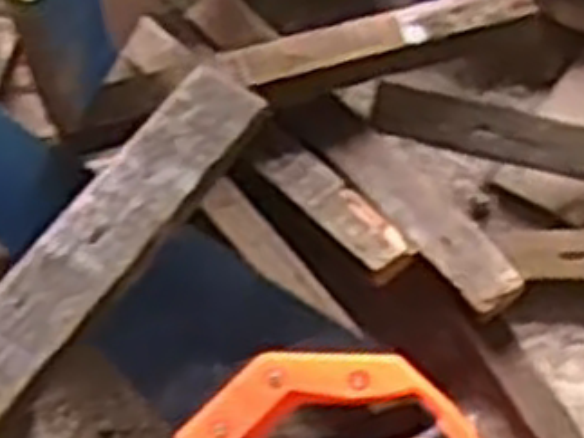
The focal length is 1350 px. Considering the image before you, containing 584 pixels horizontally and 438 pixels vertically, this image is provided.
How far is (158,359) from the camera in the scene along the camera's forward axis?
2.325 feet

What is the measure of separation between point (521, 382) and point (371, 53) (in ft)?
0.658

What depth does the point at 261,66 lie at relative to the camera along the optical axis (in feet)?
2.479

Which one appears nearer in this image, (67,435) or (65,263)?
(65,263)

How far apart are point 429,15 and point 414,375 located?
0.212 m

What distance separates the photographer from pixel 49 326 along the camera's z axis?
1.519 ft

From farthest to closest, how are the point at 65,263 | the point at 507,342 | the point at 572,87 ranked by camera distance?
the point at 572,87, the point at 507,342, the point at 65,263

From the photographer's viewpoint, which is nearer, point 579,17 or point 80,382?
point 80,382

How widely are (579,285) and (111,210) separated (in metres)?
0.355

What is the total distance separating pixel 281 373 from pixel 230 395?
0.093 ft

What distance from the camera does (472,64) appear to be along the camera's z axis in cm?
83.3

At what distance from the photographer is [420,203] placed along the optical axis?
73.2 centimetres

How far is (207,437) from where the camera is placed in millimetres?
685

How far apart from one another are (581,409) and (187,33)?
32.6 centimetres

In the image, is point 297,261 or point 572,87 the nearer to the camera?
point 297,261

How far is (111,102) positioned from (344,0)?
18.2 centimetres

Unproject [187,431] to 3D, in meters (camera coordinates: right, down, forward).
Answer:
(-0.053, 0.108, 0.686)

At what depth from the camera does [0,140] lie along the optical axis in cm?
73.5

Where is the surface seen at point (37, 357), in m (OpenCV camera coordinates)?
(-0.086, 0.047, 0.456)

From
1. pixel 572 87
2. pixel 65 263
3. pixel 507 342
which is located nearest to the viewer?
pixel 65 263

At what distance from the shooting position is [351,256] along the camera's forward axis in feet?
2.366

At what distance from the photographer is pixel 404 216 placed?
73.1 centimetres

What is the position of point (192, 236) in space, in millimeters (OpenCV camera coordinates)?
(-53, 9, 727)
